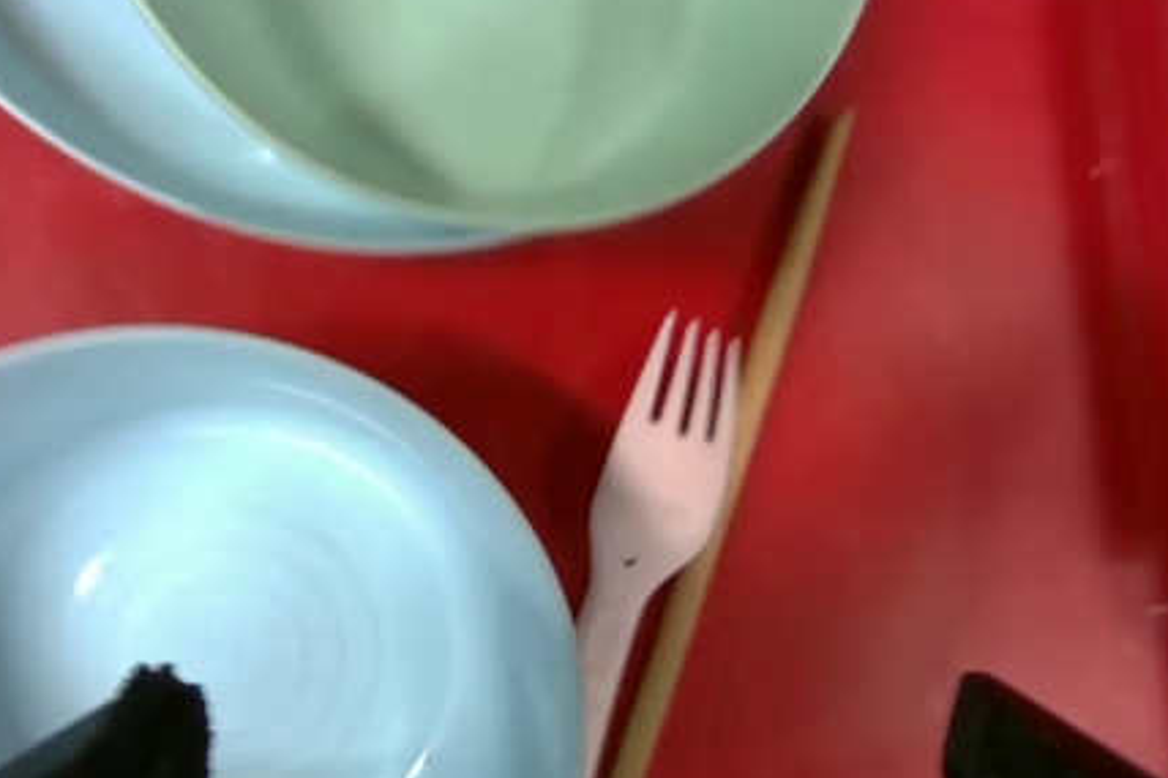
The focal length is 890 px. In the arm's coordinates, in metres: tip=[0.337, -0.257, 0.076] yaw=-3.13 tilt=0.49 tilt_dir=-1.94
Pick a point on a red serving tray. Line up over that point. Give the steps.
Red serving tray: pixel (997, 522)
Going straight down, the gripper lands at: (511, 617)
Offset right in the image ≈ 0.115 m
Offset up in the image ≈ 0.009 m
Image right, in the arm's axes = (cos(yaw), sin(yaw)) = (cos(-3.13), sin(-3.13)) = (-1.000, -0.012)
Image up, in the arm's axes = (-sin(yaw), cos(yaw)) = (0.012, -1.000)
Move = offset right * image right + offset up * image up = 0.115 * (-1.000, -0.012) + 0.009 * (0.012, -1.000) = (-0.115, -0.010) m
Target = tip + move = (0.337, -0.257) + (-0.115, -0.010) = (0.222, -0.267) m
Distance to move = sqrt((-0.115)^2 + (-0.010)^2) = 0.115 m
Lined up already (within 0.02 m)? 0.115 >= 0.02, so no
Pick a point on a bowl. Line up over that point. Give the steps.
Bowl: pixel (148, 492)
Going straight down, the gripper lands at: (511, 617)
Offset right in the image ≈ -0.062 m
Offset up in the image ≈ 0.018 m
Image right, in the arm's axes = (cos(yaw), sin(yaw)) = (cos(-3.13), sin(-3.13)) = (-1.000, -0.012)
Image up, in the arm's axes = (-sin(yaw), cos(yaw)) = (0.012, -1.000)
Move = offset right * image right + offset up * image up = -0.062 * (-1.000, -0.012) + 0.018 * (0.012, -1.000) = (0.062, -0.017) m
Target = tip + move = (0.337, -0.257) + (0.062, -0.017) = (0.399, -0.274) m
Distance to move = sqrt(0.062^2 + (-0.017)^2) = 0.064 m
Lined up already (within 0.02 m)? 0.064 >= 0.02, so no
